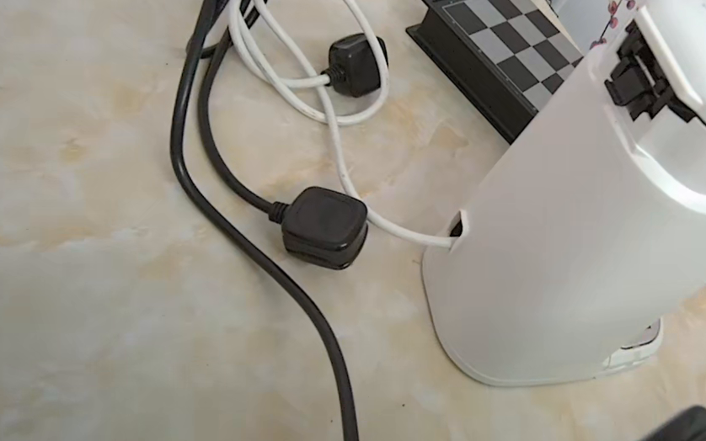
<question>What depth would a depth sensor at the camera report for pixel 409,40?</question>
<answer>53.9 centimetres.</answer>
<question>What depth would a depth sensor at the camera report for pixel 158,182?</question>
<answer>36.8 centimetres.</answer>
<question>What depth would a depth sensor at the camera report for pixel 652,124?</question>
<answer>22.1 centimetres.</answer>
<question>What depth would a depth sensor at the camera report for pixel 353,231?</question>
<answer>34.1 centimetres.</answer>
